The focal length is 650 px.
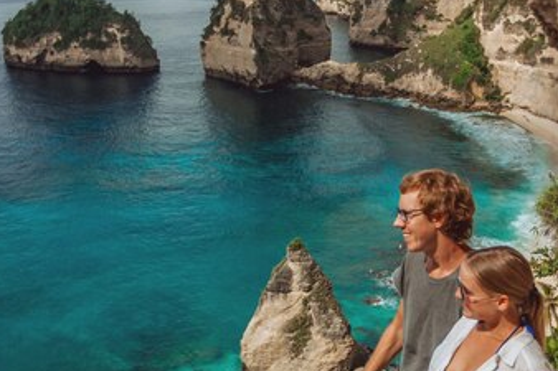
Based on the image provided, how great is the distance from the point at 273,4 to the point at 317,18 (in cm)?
621

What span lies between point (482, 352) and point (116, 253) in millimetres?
29495

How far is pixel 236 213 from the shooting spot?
36175 millimetres

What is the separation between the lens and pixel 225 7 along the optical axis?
72350 millimetres

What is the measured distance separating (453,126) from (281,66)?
24.3 meters

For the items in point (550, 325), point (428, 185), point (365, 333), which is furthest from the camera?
point (365, 333)

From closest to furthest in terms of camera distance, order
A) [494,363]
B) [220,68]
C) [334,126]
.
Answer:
1. [494,363]
2. [334,126]
3. [220,68]

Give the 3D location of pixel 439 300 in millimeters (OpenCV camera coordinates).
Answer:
(1100, 792, 4481)

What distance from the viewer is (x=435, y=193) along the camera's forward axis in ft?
14.2

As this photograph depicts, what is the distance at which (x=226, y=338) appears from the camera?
24.3m

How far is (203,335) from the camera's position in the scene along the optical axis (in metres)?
24.5

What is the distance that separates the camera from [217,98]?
65.9 m

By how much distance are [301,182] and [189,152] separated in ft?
35.3

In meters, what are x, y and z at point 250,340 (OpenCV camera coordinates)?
(-0.96, 5.11, 21.33)

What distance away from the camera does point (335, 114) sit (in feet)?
193

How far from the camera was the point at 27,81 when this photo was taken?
239 feet

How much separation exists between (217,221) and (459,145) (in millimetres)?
21830

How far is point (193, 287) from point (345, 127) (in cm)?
2941

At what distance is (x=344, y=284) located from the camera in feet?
92.0

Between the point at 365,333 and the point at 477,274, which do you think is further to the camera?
the point at 365,333

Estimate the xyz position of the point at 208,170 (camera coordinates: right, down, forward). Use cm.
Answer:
(-474, -99, 4371)

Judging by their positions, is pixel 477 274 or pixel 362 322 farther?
pixel 362 322

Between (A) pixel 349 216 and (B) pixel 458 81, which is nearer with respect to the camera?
(A) pixel 349 216
